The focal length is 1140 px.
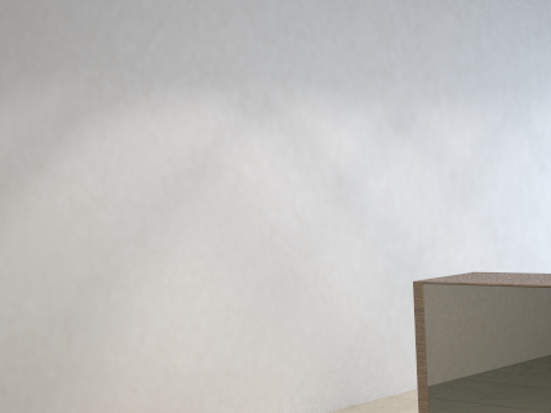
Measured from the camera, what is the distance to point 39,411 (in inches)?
185

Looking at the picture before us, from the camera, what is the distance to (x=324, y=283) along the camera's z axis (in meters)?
6.10

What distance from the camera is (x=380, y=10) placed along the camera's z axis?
6.50 metres

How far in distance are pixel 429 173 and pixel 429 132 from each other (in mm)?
242

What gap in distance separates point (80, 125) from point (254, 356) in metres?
1.54

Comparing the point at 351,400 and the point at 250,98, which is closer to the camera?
the point at 250,98

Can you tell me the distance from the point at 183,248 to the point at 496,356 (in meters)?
3.24

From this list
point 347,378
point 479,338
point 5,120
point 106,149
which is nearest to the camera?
point 479,338

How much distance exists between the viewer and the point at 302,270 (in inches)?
235

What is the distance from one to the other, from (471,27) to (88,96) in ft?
10.0

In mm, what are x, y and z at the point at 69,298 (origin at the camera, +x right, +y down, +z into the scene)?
(-887, 397, 4842)

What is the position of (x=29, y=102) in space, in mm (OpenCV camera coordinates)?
(-1031, -436, 4713)

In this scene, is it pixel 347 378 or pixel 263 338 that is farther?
pixel 347 378

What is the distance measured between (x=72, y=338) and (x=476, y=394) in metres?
2.90

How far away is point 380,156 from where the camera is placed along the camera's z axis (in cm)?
648

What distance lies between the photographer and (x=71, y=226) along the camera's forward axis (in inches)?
191

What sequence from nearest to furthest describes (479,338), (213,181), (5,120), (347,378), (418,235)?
1. (479,338)
2. (5,120)
3. (213,181)
4. (347,378)
5. (418,235)

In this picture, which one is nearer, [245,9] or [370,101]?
[245,9]

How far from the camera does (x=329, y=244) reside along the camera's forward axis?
20.1 ft

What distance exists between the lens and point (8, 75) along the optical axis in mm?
4641

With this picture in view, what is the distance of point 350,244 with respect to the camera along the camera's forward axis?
6.26m

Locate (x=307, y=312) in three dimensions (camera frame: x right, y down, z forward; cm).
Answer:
(17, 56, 599)

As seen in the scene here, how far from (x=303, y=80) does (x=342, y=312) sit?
1263 mm
